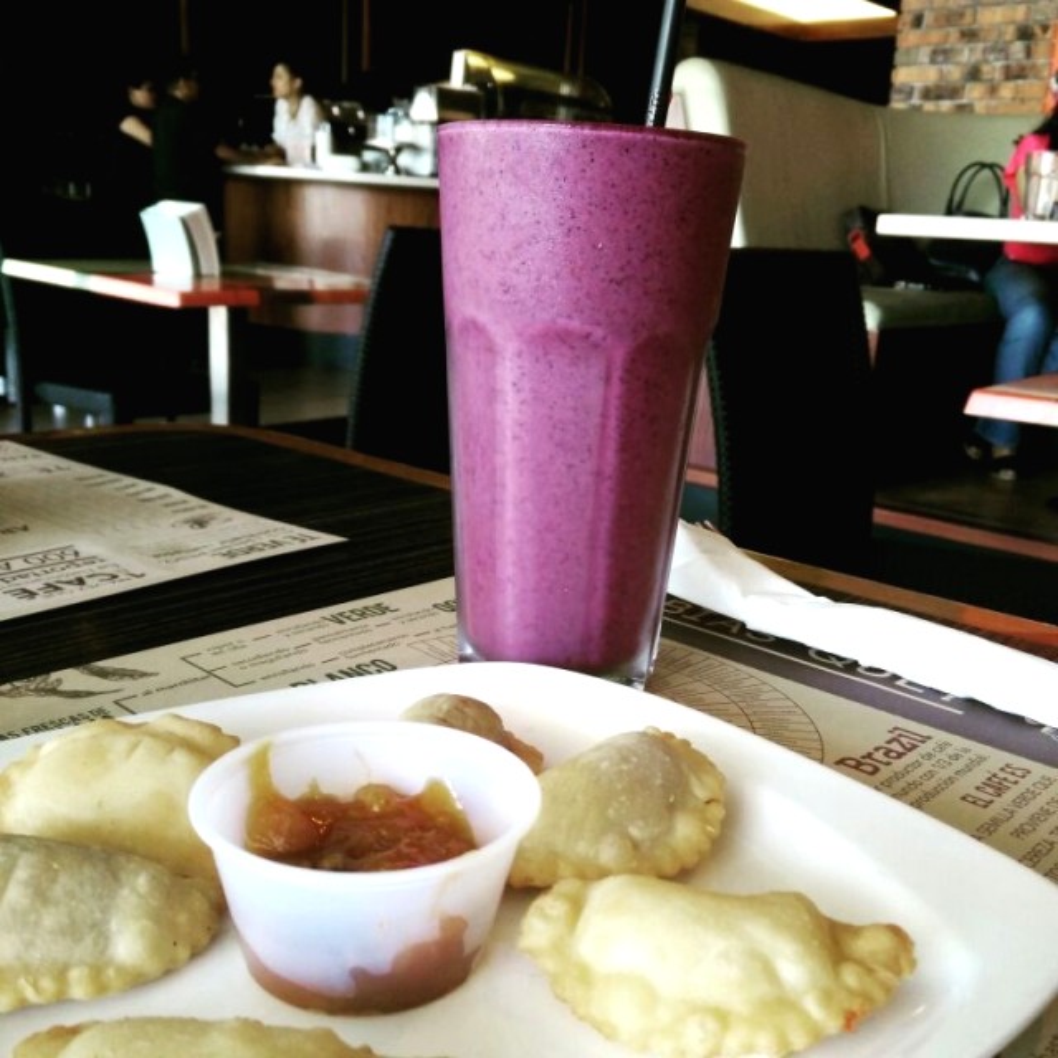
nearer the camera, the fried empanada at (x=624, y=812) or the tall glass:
The fried empanada.
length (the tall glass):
13.9 centimeters.
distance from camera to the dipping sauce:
38.3 centimeters.
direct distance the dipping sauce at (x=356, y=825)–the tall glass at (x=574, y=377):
13.1 centimeters.
